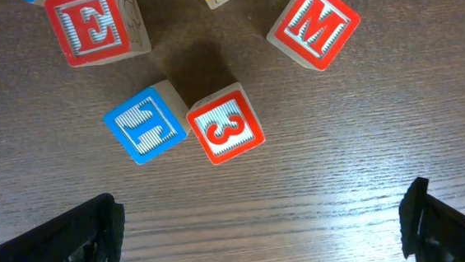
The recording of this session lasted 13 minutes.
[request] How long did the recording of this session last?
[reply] 13 minutes
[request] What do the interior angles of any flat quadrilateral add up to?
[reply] They add up to 360 degrees.
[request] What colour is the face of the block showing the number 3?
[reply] The face with the 3 on it is red.
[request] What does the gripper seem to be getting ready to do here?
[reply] It seems to be getting ready to pick up one of the small blocks.
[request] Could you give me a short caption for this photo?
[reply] Wooden letter and number blocks lie scattered on a dark wooden surface, with a black gripper reaching in.
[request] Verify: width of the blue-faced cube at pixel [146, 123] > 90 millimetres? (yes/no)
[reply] No
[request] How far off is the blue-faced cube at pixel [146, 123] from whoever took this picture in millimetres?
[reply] 129
